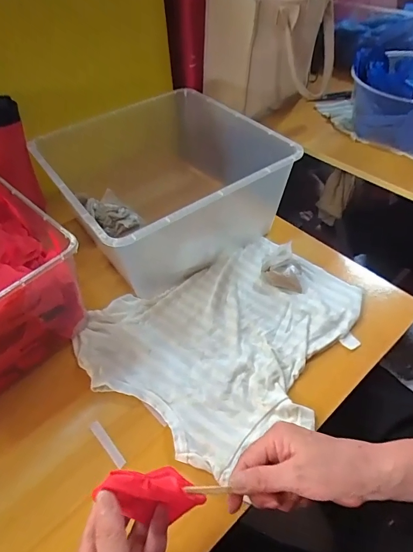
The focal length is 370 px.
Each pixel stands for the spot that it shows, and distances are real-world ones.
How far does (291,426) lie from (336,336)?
174mm

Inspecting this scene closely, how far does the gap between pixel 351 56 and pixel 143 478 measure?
1095 millimetres

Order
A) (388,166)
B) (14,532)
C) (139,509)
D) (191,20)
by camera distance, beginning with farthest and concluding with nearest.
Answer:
(191,20)
(388,166)
(14,532)
(139,509)

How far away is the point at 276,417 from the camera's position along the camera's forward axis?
0.408 metres

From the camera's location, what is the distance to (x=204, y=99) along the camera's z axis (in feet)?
2.085

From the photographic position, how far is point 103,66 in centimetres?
78.8

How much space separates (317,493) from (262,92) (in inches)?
28.20

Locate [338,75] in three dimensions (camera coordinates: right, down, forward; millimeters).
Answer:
(322, -488, 912)

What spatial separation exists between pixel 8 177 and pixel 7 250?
0.481ft

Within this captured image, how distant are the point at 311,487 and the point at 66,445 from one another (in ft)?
0.855

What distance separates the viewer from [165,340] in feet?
1.574

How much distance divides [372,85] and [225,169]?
27.8 centimetres

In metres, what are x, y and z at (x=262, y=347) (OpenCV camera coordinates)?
(0.070, 0.089, 0.463)

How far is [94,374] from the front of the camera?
44.7cm

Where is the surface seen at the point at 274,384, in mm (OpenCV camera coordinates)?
(78, 125, 430)

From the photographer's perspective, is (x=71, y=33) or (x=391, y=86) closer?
(x=391, y=86)

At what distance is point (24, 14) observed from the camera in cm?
70.2

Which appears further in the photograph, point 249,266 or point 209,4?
point 209,4

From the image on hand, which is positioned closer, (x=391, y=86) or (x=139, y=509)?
(x=139, y=509)

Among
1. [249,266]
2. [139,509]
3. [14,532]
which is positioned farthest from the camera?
[249,266]

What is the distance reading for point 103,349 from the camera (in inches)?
18.53

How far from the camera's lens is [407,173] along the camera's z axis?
631 mm

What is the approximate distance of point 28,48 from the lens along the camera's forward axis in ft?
2.488
